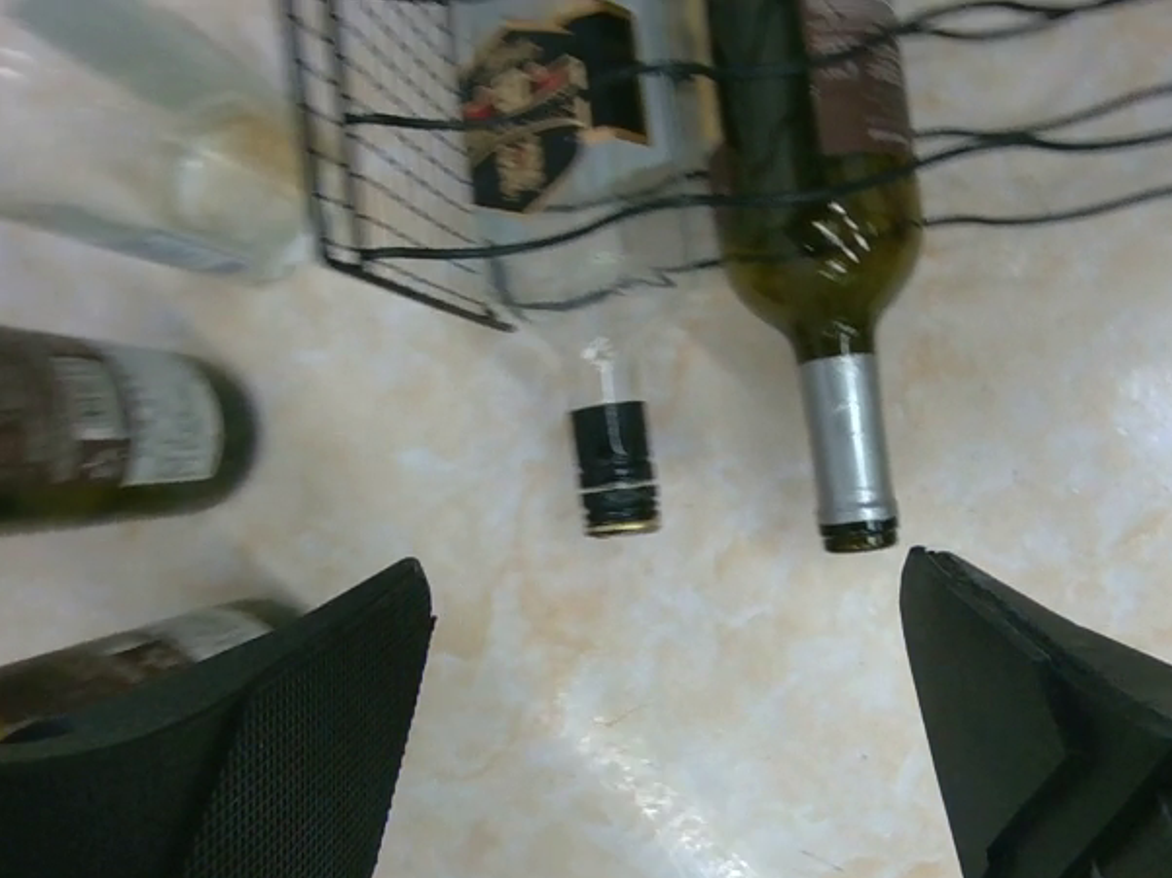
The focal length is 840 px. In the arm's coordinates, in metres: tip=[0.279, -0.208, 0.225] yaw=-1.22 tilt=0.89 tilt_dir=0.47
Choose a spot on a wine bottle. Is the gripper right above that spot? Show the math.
Wine bottle: at (4, 705)
Spot straight below the gripper: (746, 517)
Offset right in the picture ≈ -0.203 m
Offset up in the picture ≈ -0.049 m
Picture right, in the arm's axes = (cos(yaw), sin(yaw)) = (cos(-1.22), sin(-1.22)) = (0.344, -0.939)
Picture up, in the arm's axes = (-sin(yaw), cos(yaw)) = (0.939, 0.344)
Move = offset right × picture right + offset up × picture up = -0.203 × (0.344, -0.939) + (-0.049) × (0.939, 0.344) = (-0.116, 0.174) m
Target = tip + move = (0.279, -0.208) + (-0.116, 0.174) = (0.163, -0.034) m
Distance to move = √((-0.116)² + 0.174²) = 0.209 m
Lined up (within 0.02 m)? 0.209 ≥ 0.02, so no
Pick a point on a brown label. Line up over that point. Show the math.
Brown label: at (859, 94)
Spot straight below the gripper: (746, 517)
Offset right in the picture ≈ 0.041 m
Offset up in the picture ≈ 0.141 m
Picture right, in the arm's axes = (cos(yaw), sin(yaw)) = (cos(-1.22), sin(-1.22)) = (0.344, -0.939)
Picture up, in the arm's axes = (-sin(yaw), cos(yaw)) = (0.939, 0.344)
Move = offset right × picture right + offset up × picture up = 0.041 × (0.344, -0.939) + 0.141 × (0.939, 0.344) = (0.147, 0.010) m
Target = tip + move = (0.279, -0.208) + (0.147, 0.010) = (0.426, -0.198) m
Distance to move = √(0.147² + 0.010²) = 0.147 m
Lined up before moving (within 0.02 m)? 0.147 ≥ 0.02, so no
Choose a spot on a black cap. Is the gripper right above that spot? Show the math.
Black cap: at (608, 425)
Spot straight below the gripper: (746, 517)
Offset right in the picture ≈ -0.046 m
Offset up in the picture ≈ 0.036 m
Picture right, in the arm's axes = (cos(yaw), sin(yaw)) = (cos(-1.22), sin(-1.22)) = (0.344, -0.939)
Picture up, in the arm's axes = (-sin(yaw), cos(yaw)) = (0.939, 0.344)
Move = offset right × picture right + offset up × picture up = -0.046 × (0.344, -0.939) + 0.036 × (0.939, 0.344) = (0.018, 0.056) m
Target = tip + move = (0.279, -0.208) + (0.018, 0.056) = (0.297, -0.152) m
Distance to move = √(0.018² + 0.056²) = 0.059 m
Lined up (within 0.02 m)? 0.059 ≥ 0.02, so no
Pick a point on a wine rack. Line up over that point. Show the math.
Wine rack: at (372, 43)
Spot straight below the gripper: (746, 517)
Offset right in the picture ≈ -0.168 m
Offset up in the picture ≈ 0.213 m
Picture right, in the arm's axes = (cos(yaw), sin(yaw)) = (cos(-1.22), sin(-1.22)) = (0.344, -0.939)
Picture up, in the arm's axes = (-sin(yaw), cos(yaw)) = (0.939, 0.344)
Move = offset right × picture right + offset up × picture up = -0.168 × (0.344, -0.939) + 0.213 × (0.939, 0.344) = (0.142, 0.231) m
Target = tip + move = (0.279, -0.208) + (0.142, 0.231) = (0.421, 0.023) m
Distance to move = √(0.142² + 0.231²) = 0.271 m
Lined up before moving (within 0.02 m)? 0.271 ≥ 0.02, so no
